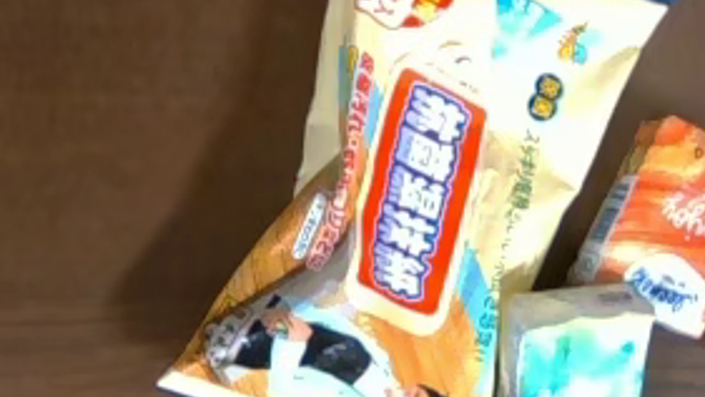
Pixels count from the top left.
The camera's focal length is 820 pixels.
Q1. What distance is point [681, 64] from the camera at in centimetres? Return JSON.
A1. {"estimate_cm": 35.8}

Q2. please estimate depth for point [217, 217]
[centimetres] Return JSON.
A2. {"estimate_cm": 32.8}

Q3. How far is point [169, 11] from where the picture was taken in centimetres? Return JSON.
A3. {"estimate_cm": 32.4}

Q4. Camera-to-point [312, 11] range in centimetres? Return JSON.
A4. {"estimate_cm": 33.3}

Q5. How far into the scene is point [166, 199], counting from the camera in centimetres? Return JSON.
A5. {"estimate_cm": 32.5}

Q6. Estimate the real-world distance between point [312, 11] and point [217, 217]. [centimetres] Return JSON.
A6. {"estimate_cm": 9.1}

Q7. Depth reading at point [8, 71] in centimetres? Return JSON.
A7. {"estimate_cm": 31.4}

